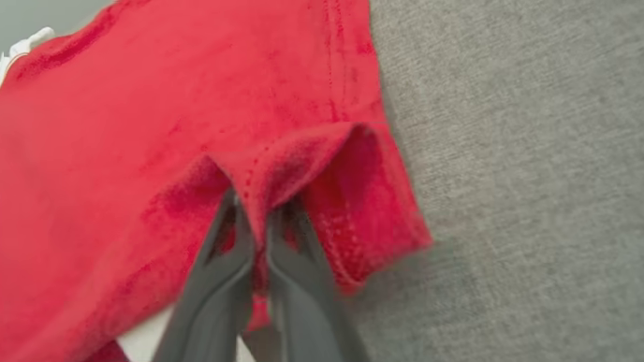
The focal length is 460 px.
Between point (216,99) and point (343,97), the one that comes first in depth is point (343,97).
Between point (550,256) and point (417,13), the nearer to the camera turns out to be point (550,256).
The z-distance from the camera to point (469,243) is 0.13m.
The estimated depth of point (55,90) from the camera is 0.27m.
